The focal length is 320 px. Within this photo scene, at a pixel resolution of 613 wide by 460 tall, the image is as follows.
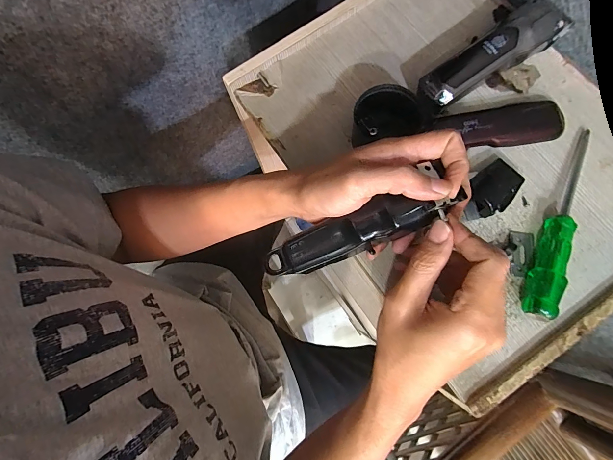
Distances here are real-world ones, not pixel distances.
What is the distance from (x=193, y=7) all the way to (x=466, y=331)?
1.437 ft

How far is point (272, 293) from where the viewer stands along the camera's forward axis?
3.837ft

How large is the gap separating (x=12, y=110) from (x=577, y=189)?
22.91 inches

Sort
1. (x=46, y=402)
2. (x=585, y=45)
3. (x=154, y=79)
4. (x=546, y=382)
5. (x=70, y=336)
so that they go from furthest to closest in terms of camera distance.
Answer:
1. (x=546, y=382)
2. (x=154, y=79)
3. (x=585, y=45)
4. (x=70, y=336)
5. (x=46, y=402)

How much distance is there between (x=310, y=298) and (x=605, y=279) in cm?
92.9

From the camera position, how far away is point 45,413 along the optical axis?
176 mm

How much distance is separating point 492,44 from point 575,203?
0.549 feet

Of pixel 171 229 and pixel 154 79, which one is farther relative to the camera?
pixel 154 79

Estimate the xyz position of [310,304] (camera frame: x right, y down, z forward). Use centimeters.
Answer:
(1.5, 26.5, 115.2)

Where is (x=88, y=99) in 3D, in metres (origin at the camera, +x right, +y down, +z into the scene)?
(-0.268, -0.160, 0.397)

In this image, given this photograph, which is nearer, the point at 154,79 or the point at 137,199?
the point at 137,199

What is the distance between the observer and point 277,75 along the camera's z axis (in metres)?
0.354

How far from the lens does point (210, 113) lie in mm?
545

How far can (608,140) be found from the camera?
313 mm

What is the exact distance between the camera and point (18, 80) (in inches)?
13.02

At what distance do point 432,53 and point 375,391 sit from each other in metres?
0.340

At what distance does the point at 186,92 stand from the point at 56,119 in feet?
0.551

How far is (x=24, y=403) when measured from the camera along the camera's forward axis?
6.74 inches

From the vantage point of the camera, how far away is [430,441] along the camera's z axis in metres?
0.788

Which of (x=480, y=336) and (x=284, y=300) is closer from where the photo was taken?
(x=480, y=336)

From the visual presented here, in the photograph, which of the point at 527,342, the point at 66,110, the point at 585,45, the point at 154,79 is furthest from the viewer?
the point at 154,79

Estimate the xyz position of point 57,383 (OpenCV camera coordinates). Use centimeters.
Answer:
(-14.8, 9.1, 19.3)

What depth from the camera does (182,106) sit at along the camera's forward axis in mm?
496
